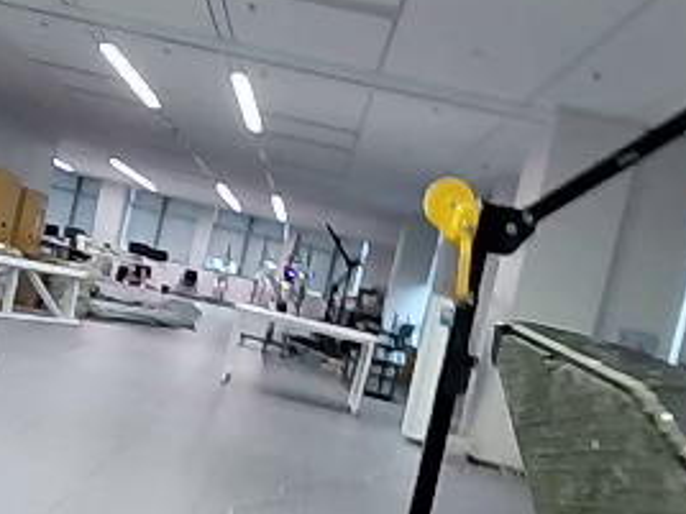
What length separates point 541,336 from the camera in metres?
0.091

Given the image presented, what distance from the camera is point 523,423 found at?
9.5cm

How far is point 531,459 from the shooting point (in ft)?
0.304

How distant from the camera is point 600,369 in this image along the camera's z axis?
7.8 centimetres

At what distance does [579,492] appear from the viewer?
0.265 feet

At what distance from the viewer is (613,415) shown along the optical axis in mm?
75
